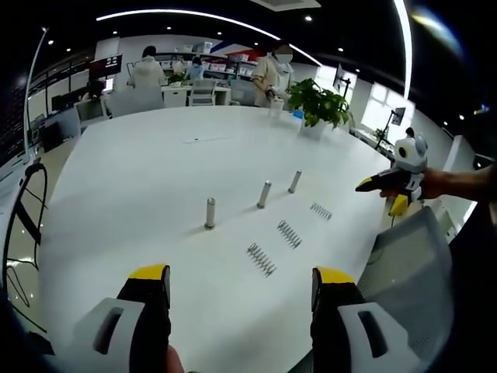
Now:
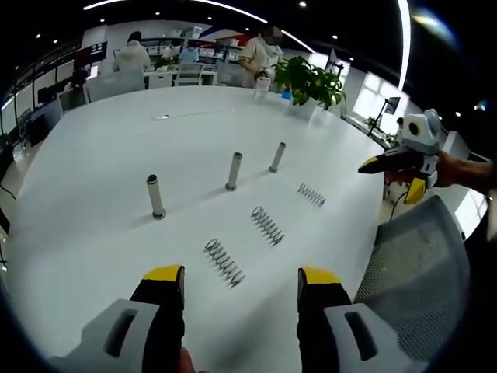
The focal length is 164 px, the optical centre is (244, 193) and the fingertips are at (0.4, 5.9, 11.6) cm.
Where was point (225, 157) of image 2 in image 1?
[249, 178]
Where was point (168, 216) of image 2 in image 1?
[216, 228]
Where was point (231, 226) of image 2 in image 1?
[264, 234]
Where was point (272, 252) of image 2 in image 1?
[293, 253]
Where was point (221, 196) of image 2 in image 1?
[254, 213]
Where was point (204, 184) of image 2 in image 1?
[237, 203]
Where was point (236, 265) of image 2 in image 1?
[270, 260]
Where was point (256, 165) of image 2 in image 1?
[277, 187]
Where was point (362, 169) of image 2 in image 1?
[359, 188]
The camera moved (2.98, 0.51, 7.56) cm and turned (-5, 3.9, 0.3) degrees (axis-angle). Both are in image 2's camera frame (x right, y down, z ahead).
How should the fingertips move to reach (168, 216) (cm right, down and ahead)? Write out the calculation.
In image 1: (216, 228)
Lens distortion: too large to triangulate
Depth by eye: about 18.5 cm
Right of the camera: about -9.3 cm
Down from the camera: about 2.8 cm
From the fingertips = (right, down, depth) - fingertips = (-9.3, 2.8, 18.5) - (0.4, 5.9, 11.6) = (-9.7, -3.1, 6.9) cm
Between the fingers? no
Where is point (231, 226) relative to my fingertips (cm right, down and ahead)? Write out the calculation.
In image 1: (264, 234)
Lens distortion: small
With the camera's turn undone = (264, 234) rotated by (5, -3.9, -0.3) degrees = (253, 219)
Disparity in x = 253 - 231 = 22 px
Pixels from centre = 253 - 244 = 9 px
Depth = (focal length * move right - pixels from centre * move ahead) / disparity = (164 * 2.98 - 9 * 7.56) / 22 = (488.72 - 68.04) / 22 = 420.68 / 22 = 19.1 cm
Right of the camera = (x - centre x) * depth / focal length = (231 - 244) * 19.1 / 164 = -1.5 cm
Down from the camera = (y - centre y) * depth / focal length = (226 - 193) * 19.1 / 164 = 3.8 cm
From the fingertips = (right, down, depth) - fingertips = (-1.5, 3.8, 19.1) - (0.4, 5.9, 11.6) = (-1.9, -2.1, 7.5) cm
Between the fingers? no
